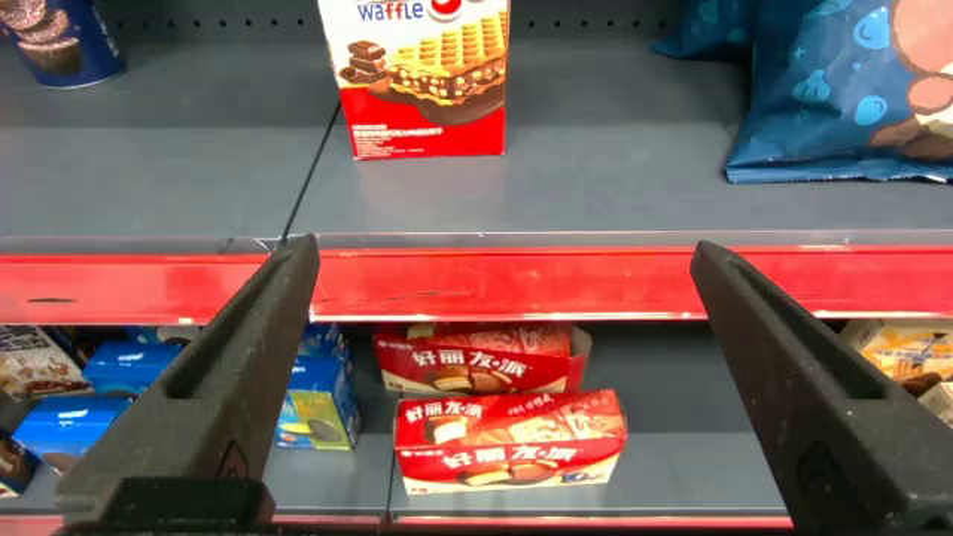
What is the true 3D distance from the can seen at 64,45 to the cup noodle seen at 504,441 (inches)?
around 20.2 in
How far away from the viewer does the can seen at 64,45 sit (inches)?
around 14.7 in
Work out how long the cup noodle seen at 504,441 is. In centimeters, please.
around 24.5 cm
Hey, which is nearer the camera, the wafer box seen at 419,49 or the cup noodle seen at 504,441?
the wafer box
